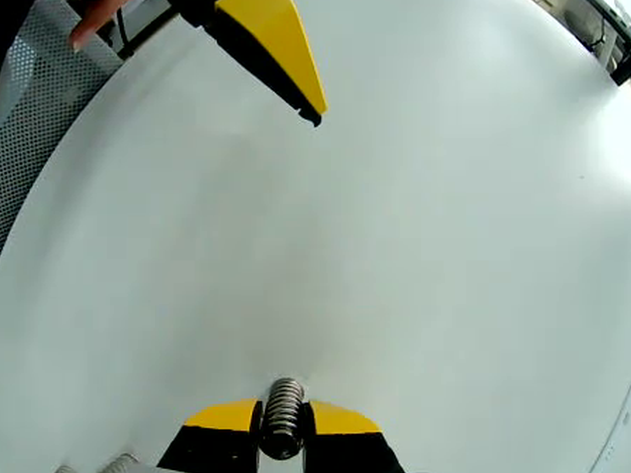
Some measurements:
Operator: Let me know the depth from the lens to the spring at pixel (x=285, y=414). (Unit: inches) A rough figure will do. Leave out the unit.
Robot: 4
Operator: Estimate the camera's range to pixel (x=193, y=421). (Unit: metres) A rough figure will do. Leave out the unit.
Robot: 0.07
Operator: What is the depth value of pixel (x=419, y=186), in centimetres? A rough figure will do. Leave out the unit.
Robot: 17
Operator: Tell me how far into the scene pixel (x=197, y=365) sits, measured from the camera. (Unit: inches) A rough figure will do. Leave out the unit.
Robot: 5
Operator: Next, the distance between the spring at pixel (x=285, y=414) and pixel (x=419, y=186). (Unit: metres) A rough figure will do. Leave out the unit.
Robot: 0.14
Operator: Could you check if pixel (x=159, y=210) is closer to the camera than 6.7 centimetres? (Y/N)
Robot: N
